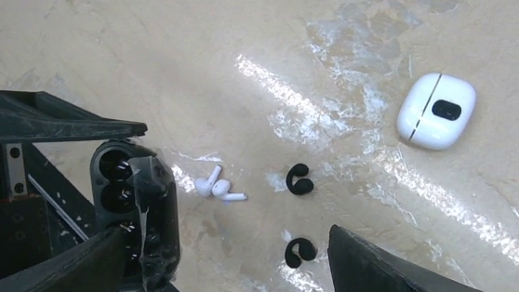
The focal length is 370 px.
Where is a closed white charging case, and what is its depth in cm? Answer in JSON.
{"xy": [435, 111], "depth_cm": 25.9}
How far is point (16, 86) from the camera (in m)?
0.444
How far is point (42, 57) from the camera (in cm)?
43.1
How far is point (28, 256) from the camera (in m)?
0.204
